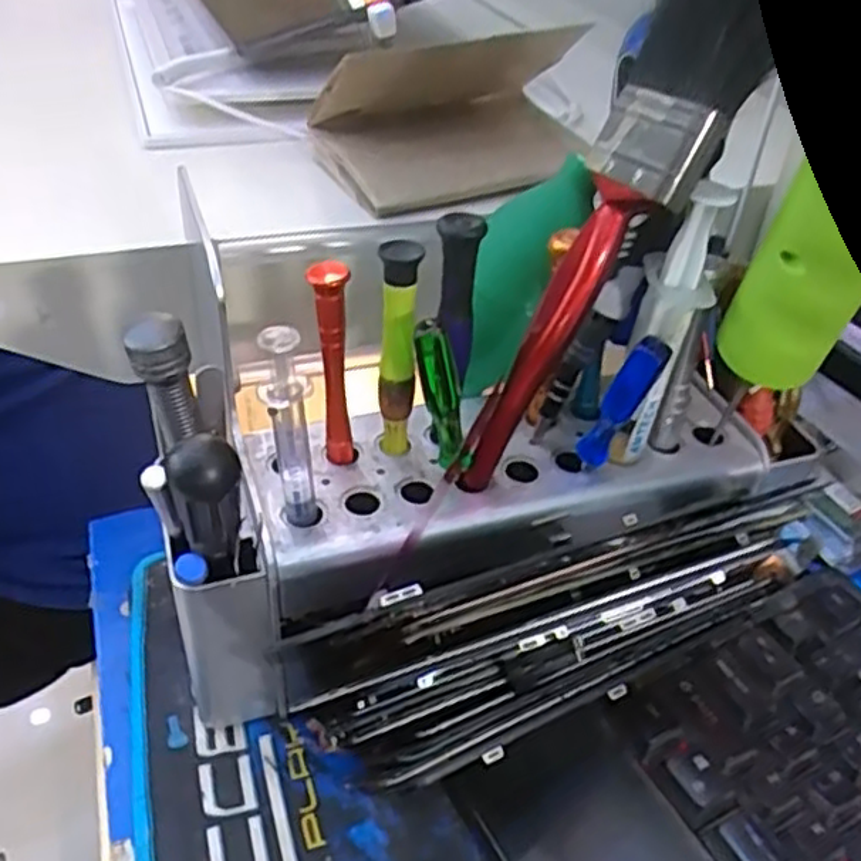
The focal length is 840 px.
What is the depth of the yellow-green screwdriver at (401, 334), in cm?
29.8
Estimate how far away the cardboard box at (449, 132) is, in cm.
43.6
